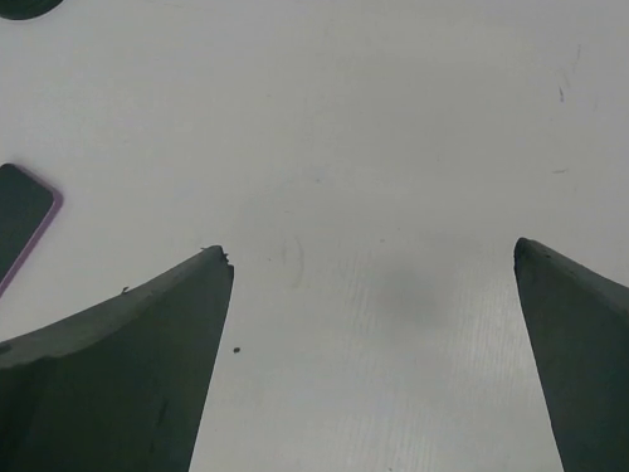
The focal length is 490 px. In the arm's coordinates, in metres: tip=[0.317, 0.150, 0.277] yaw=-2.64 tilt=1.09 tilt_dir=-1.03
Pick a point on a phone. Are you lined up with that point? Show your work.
Phone: at (15, 207)
Where the gripper would land, going straight down: (401, 279)
Gap right in the picture ≈ -0.348 m
Gap up in the picture ≈ 0.063 m
Picture right, in the arm's axes = (cos(yaw), sin(yaw)) = (cos(-2.64), sin(-2.64)) = (-0.877, -0.481)
Picture up, in the arm's axes = (-sin(yaw), cos(yaw)) = (0.481, -0.877)
Move = gap right × picture right + gap up × picture up = -0.348 × (-0.877, -0.481) + 0.063 × (0.481, -0.877) = (0.335, 0.112) m
Target = tip + move = (0.317, 0.150) + (0.335, 0.112) = (0.652, 0.262) m
Distance to move = √(0.335² + 0.112²) = 0.353 m
Lined up (within 0.02 m)? 0.353 ≥ 0.02, so no
